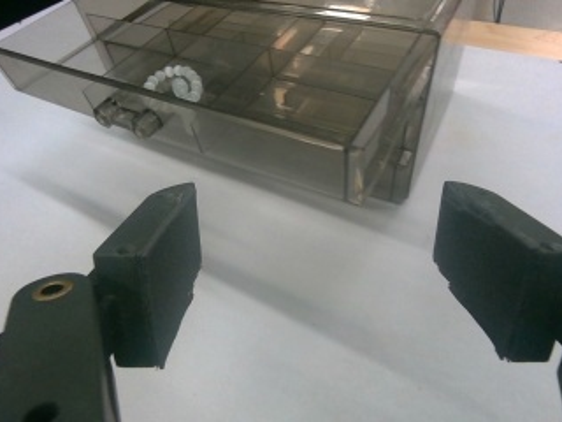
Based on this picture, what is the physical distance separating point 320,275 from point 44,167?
0.232m

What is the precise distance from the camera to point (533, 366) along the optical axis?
6.61 inches

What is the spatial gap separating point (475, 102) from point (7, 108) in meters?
0.414

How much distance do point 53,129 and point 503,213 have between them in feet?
1.166

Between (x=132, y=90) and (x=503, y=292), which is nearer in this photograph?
(x=503, y=292)

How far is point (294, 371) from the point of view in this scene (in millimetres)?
178

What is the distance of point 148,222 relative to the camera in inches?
3.20

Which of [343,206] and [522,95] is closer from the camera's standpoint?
[343,206]

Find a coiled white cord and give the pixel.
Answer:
(174,81)

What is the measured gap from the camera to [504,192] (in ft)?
0.765

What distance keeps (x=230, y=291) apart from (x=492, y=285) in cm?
15.1

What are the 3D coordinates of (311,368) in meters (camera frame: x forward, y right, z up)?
(0.178, 0.014, -0.073)

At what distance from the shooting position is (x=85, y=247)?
0.789 feet

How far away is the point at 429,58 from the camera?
0.170 metres

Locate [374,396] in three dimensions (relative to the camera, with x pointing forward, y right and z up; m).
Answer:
(0.167, 0.042, -0.082)

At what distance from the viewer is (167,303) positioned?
0.079 meters

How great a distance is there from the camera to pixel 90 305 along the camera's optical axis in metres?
0.064

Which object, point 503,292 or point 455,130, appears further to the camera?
point 455,130
